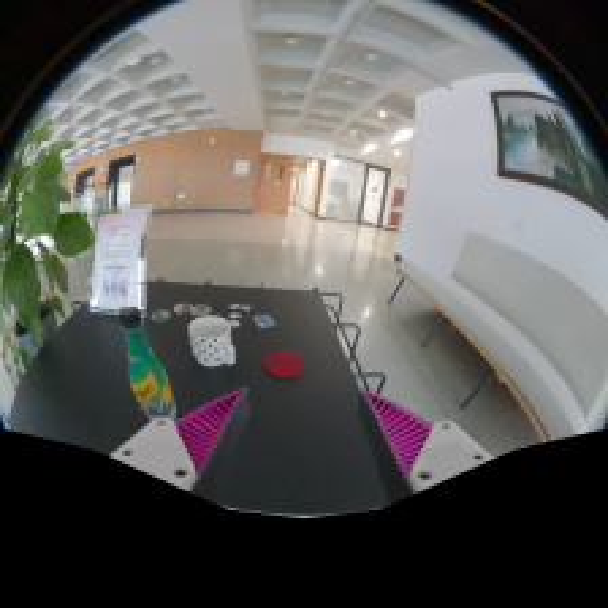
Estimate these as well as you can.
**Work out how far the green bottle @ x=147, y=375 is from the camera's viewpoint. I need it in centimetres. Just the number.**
25.4

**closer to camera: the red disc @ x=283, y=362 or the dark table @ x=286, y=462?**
dark table

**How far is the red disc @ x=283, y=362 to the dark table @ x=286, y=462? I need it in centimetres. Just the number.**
24.5

